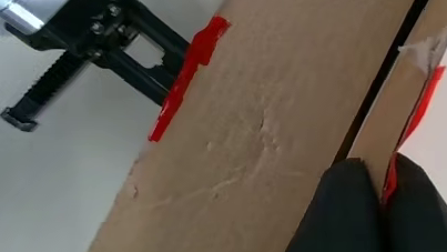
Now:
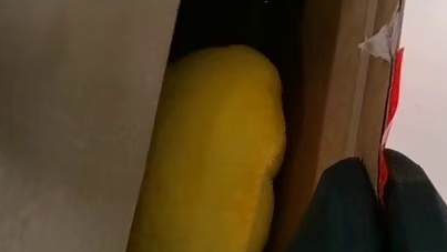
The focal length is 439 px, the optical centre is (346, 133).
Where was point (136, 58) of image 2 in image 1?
[330, 127]
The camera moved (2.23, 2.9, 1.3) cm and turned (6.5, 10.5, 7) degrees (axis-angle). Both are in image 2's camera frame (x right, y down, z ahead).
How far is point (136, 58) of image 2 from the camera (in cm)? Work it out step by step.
Match in image 1: (330, 127)
Lens distortion: small
Without the rotation = (330, 127) rotated by (-6.5, -10.5, -7) degrees = (250, 185)
Parallax in y = 185 - 58 = 127 px
Pixels from centre = 185 - 133 = 52 px
Depth = (focal length * move down - pixels from centre * move ahead) / parallax = (439 * 2.9 - 52 * 1.3) / 127 = (1273.1 - 67.6) / 127 = 1205.5 / 127 = 9.5 cm
